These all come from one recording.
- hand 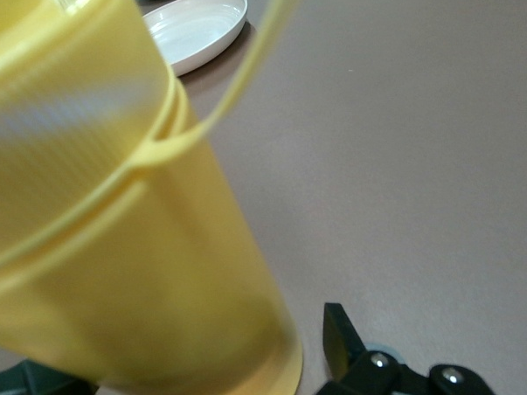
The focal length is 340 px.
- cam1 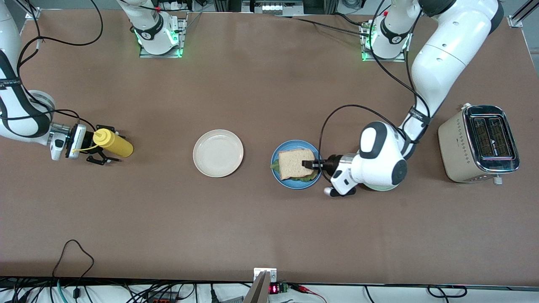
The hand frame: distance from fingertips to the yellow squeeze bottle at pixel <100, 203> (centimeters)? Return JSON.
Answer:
{"result_cm": 11}
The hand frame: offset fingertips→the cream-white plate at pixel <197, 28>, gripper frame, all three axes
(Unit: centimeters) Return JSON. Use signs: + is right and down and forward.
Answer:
{"right_cm": -5, "down_cm": -23, "forward_cm": 31}
